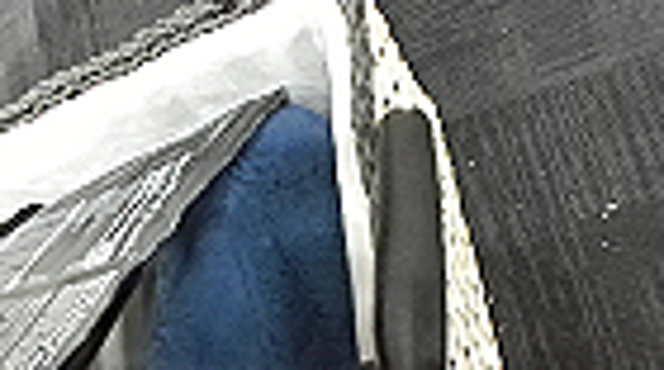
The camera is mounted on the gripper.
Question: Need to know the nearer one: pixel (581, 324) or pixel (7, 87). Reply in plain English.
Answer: Between pixel (581, 324) and pixel (7, 87), the one more in the foreground is pixel (581, 324).

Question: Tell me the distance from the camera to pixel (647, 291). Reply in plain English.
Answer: In camera coordinates, pixel (647, 291) has a depth of 45.1 centimetres.

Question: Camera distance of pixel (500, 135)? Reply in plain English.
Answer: The range from the camera to pixel (500, 135) is 50.9 centimetres.

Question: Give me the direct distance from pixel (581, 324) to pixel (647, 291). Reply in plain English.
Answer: In the real scene, pixel (581, 324) and pixel (647, 291) are separated by 7.6 centimetres, point to point.

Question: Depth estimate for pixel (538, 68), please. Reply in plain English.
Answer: Pixel (538, 68) has a depth from the camera of 48.9 centimetres.

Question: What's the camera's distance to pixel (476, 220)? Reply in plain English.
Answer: The scene depth at pixel (476, 220) is 52.2 centimetres.

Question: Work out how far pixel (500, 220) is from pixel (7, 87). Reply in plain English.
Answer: A straight line from pixel (500, 220) to pixel (7, 87) would be 114.6 centimetres long.

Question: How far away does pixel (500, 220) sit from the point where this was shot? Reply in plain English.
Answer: From where the picture was taken, pixel (500, 220) is about 51.3 centimetres away.

